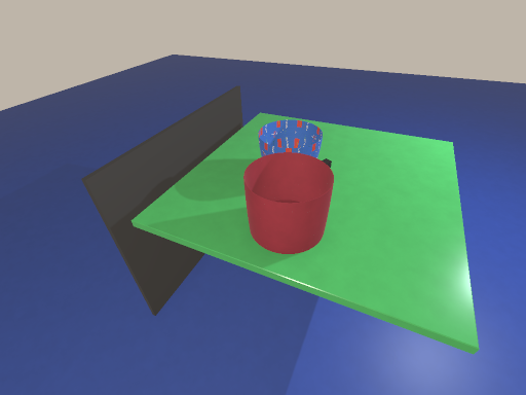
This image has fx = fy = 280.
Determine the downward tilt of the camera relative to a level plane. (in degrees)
39 degrees.
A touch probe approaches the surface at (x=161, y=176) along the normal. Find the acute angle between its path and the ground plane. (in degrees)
0 degrees.
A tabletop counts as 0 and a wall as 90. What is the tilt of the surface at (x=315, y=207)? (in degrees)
90 degrees.
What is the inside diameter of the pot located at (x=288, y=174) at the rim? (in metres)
0.25 m.
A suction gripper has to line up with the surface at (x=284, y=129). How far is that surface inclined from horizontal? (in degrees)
85 degrees.
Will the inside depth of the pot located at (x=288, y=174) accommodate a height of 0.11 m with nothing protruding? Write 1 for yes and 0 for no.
1
